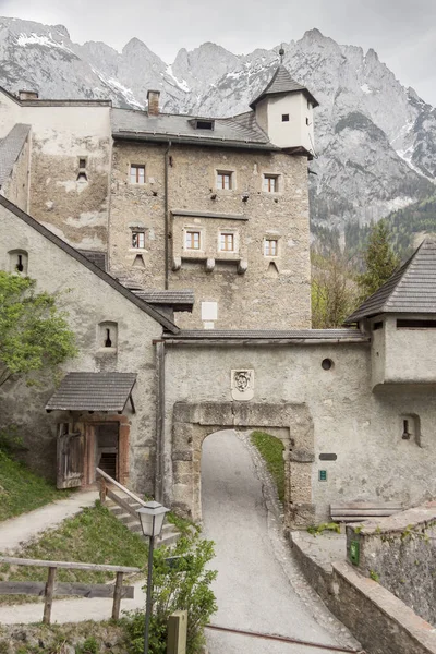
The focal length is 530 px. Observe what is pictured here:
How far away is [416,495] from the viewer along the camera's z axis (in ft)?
52.3

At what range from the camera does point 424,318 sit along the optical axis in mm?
15445

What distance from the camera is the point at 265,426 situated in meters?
16.0

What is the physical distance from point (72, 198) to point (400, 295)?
19.1m

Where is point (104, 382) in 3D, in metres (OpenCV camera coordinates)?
(-3.35, 1.62, 15.71)

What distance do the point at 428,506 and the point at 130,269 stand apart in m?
18.0

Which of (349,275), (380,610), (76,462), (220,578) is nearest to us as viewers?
(380,610)

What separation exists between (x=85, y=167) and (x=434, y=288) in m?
19.9

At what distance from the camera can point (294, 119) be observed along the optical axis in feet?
98.5

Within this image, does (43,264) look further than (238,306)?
No

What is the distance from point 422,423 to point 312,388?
3437 mm

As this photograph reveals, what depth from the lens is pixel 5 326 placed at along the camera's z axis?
15.1 metres

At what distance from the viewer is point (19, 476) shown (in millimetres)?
14617

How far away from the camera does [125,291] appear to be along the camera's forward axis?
16.4 m

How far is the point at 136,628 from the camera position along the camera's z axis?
8.45m

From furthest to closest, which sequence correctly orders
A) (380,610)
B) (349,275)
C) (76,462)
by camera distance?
1. (349,275)
2. (76,462)
3. (380,610)

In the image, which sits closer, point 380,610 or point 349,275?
point 380,610

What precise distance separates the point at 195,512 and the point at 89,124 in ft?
71.3

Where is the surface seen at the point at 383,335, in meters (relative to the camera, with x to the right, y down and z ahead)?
(4.77, 0.24, 15.43)

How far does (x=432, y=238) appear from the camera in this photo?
16797mm

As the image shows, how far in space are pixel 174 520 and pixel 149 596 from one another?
7269 mm

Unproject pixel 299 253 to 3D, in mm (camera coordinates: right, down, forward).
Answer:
(4499, -4076, 29578)

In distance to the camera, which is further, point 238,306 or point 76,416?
point 238,306
